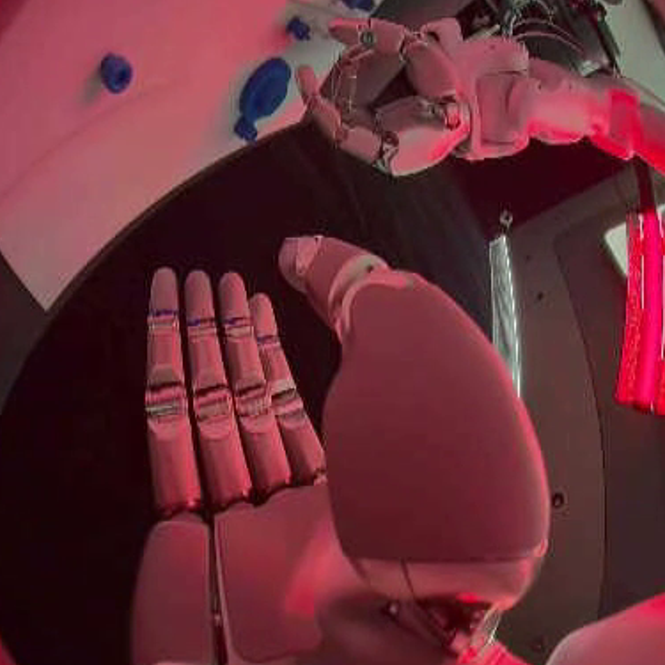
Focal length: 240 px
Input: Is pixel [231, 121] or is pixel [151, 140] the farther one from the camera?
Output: pixel [231, 121]
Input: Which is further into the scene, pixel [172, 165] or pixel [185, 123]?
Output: pixel [172, 165]
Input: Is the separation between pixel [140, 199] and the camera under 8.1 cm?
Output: No
